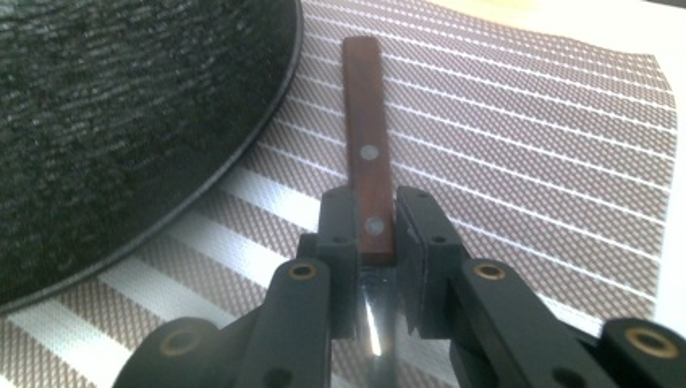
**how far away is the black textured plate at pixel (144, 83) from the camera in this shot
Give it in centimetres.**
14.7 centimetres from the camera.

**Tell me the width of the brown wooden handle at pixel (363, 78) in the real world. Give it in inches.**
Probably around 0.5 inches.

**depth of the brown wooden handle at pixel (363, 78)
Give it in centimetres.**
It's about 13.0 centimetres away.

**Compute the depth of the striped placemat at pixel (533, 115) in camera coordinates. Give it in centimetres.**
13.1 centimetres.

